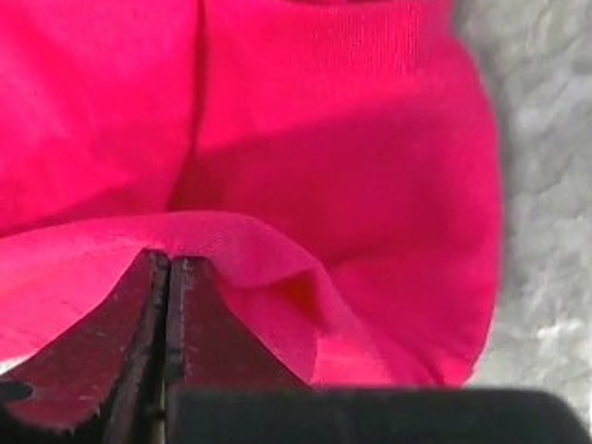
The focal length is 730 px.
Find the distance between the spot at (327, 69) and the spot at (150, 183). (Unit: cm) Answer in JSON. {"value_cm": 7.4}
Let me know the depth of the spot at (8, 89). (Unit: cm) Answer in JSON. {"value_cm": 24.1}
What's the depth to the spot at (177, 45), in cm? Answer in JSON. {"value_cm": 22.5}
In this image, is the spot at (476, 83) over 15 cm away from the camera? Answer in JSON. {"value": true}
